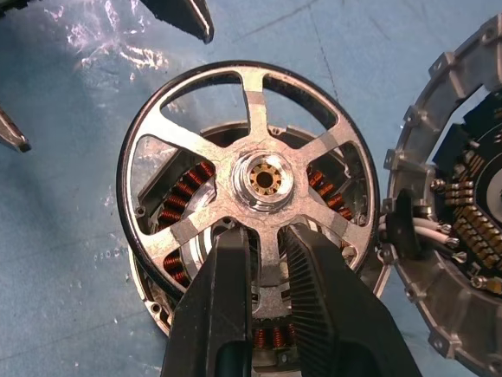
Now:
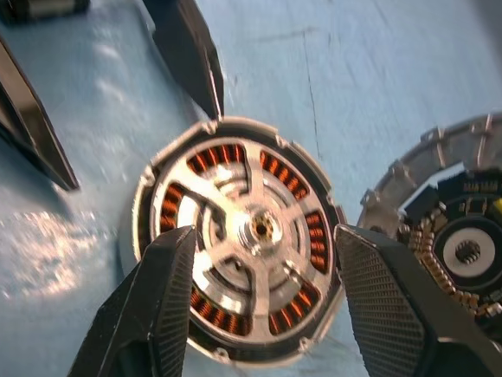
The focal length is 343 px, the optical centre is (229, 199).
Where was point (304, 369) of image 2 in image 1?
hidden
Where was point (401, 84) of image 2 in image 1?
[454, 14]
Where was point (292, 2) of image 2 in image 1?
out of view
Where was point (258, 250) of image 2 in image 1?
moved
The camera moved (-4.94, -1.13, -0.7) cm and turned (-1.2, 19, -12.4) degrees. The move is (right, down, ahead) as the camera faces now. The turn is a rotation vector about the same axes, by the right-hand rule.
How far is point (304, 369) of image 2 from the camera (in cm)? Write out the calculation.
Same point in image 1: hidden, so can't triangulate
Depth by eye ≈ 16.1 cm
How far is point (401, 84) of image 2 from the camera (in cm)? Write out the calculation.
Same point in image 1: (454, 14)
Lens distortion: small
With the camera's turn undone = (454, 14) rotated by (1.2, -19, 12.4) degrees = (347, 68)
Shift in x = 347 - 401 = -54 px
Pixels from centre = 347 - 229 = 118 px
Depth = (focal length · move right - pixels from centre · move ahead) / shift = (343 · (-4.94) - 118 · (-0.7)) / (-54) = (-1694.42 - (-82.6)) / (-54) = -1611.82 / (-54) = 29.8 cm
